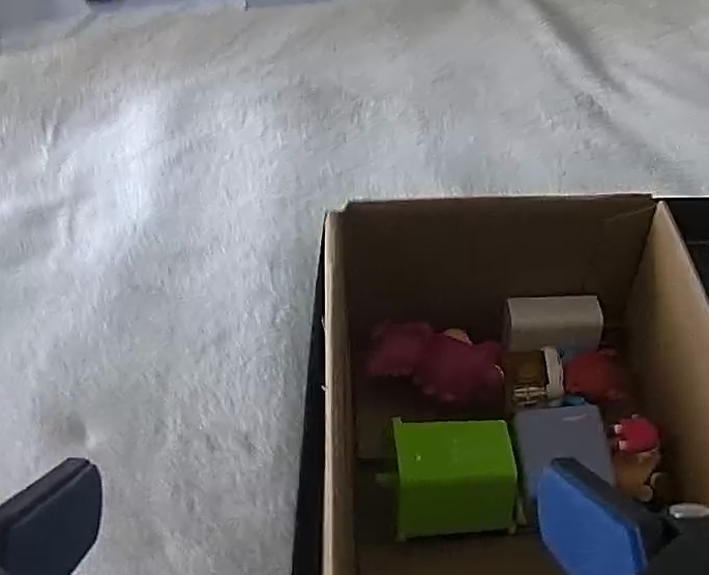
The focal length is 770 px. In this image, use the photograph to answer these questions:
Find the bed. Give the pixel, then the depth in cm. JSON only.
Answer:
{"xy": [23, 259], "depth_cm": 46.2}

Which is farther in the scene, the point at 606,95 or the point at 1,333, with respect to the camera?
the point at 606,95

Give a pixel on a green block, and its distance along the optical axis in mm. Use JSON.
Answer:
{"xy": [452, 476], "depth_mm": 270}

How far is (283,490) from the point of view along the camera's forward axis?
322mm

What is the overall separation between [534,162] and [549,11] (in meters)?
0.23

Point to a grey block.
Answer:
[561, 440]

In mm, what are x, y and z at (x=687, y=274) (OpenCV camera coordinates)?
(130, -5, 278)

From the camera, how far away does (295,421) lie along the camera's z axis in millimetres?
350

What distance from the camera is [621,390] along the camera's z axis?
31.7 centimetres

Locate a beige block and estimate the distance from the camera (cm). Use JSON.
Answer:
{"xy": [551, 321], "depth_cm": 33.0}

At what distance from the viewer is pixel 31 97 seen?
634 millimetres

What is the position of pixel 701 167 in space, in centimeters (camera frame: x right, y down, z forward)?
(23.6, -8.1, 47.9)

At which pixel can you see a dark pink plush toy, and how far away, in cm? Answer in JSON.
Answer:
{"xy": [437, 362], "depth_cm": 32.1}

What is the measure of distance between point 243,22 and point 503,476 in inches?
21.59

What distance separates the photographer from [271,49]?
2.117 feet

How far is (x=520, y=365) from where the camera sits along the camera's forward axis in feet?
1.08

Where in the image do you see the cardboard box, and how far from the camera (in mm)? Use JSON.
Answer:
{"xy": [696, 321], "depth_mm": 272}

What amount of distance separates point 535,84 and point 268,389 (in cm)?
34.1

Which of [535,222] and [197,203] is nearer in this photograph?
[535,222]

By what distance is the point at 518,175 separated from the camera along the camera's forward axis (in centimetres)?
48.8

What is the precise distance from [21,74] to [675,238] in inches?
24.14

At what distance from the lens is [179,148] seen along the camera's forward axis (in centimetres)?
54.7
